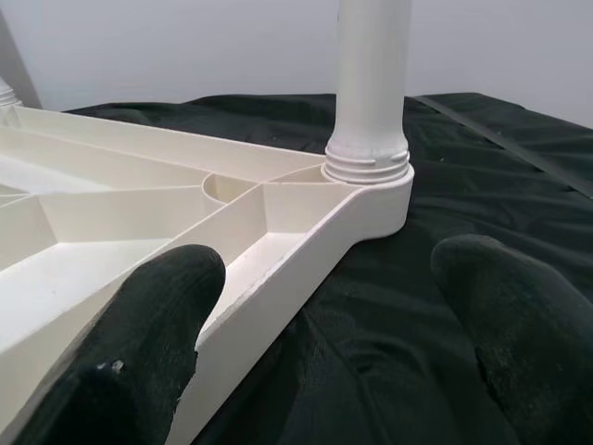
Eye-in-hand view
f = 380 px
<question>Depth ordering question: the point at x=332, y=374 in front of the point at x=470, y=100 relative to the camera? (yes/no)</question>
<answer>Yes</answer>
<question>The point at x=332, y=374 and the leg located at x=372, y=83: distance?</question>
<answer>137 millimeters</answer>
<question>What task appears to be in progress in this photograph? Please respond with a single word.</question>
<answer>Assembly</answer>
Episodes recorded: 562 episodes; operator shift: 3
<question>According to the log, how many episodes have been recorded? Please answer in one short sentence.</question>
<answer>A total of 562 episodes have been recorded.</answer>
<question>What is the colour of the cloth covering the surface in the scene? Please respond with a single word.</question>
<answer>Black</answer>
<question>which one is more distant the point at x=132, y=339 or the leg located at x=372, y=83</question>
<answer>The leg located at x=372, y=83</answer>
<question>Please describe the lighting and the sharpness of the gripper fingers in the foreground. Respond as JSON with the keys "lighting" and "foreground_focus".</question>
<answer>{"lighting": "even", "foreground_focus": "slightly soft"}</answer>
<question>Which object has the greater depth, the point at x=134, y=336 or the point at x=341, y=180?</question>
<answer>The point at x=341, y=180</answer>
